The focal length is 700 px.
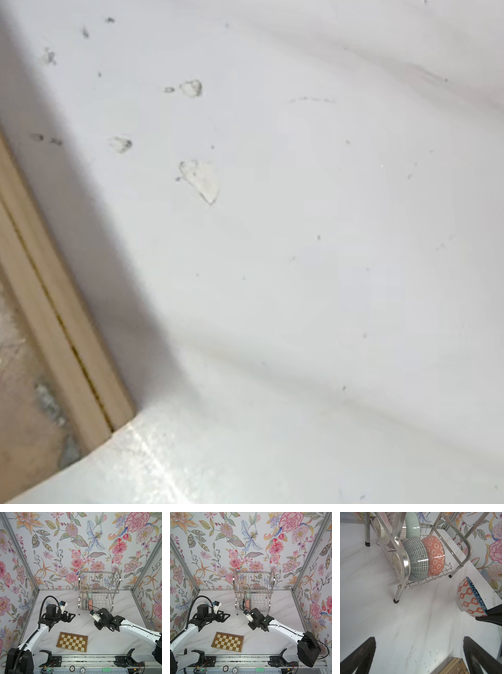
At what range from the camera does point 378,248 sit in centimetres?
20.6

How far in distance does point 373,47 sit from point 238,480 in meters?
0.12

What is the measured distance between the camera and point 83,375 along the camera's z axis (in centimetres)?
20.5

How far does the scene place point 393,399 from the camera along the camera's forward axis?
0.679 feet

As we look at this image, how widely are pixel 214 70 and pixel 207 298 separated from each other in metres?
0.06

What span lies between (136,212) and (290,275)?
45 mm

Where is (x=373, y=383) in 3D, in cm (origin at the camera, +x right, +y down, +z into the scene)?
(3.5, 3.5, 20.8)

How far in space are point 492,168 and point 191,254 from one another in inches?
3.46

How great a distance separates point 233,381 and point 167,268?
3.5cm

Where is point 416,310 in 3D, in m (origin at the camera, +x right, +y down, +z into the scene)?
(0.047, 0.016, 0.205)

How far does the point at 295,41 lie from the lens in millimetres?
209

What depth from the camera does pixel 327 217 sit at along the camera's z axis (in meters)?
0.21

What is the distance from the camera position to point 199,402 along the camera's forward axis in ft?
0.71

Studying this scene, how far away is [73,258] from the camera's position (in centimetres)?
22.3

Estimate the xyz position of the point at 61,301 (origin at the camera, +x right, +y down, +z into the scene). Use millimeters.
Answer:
(-44, 10, 211)

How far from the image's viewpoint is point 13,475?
19.3 cm

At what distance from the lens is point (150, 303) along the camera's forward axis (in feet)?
0.72

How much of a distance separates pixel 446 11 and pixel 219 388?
4.73 inches
